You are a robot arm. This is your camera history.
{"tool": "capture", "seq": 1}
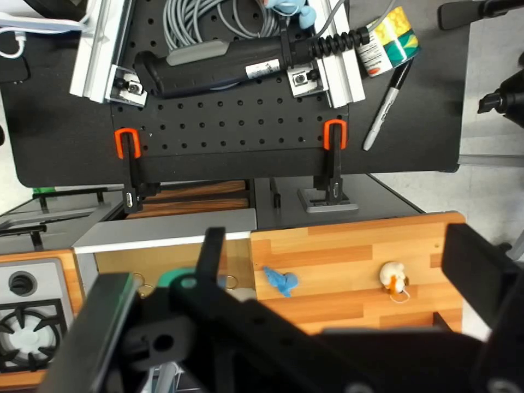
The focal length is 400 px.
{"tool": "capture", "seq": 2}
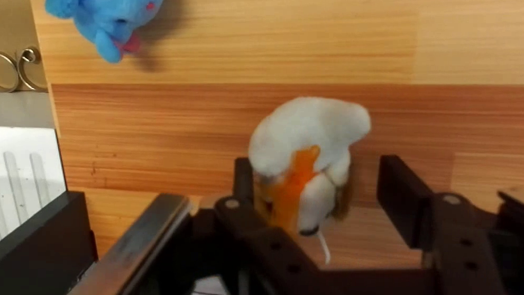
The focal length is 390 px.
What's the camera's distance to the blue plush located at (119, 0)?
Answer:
About 15.9 cm.
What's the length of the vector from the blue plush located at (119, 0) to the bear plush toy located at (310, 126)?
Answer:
About 9.4 cm.
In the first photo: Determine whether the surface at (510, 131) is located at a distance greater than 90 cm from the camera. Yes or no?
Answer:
Yes.
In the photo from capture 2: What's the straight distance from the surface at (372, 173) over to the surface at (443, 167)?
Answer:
About 3.3 cm.
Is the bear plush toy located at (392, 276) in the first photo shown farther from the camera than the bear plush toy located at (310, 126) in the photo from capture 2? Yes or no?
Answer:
Yes.
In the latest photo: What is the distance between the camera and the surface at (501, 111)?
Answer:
About 17.4 cm.
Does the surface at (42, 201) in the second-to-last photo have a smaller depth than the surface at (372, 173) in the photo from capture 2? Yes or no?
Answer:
No.
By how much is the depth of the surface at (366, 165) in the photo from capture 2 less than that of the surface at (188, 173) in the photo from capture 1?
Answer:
38.0 cm.
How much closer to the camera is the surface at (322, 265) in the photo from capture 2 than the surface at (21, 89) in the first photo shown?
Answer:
33.7 cm.
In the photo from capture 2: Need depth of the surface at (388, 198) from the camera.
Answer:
About 16.1 cm.
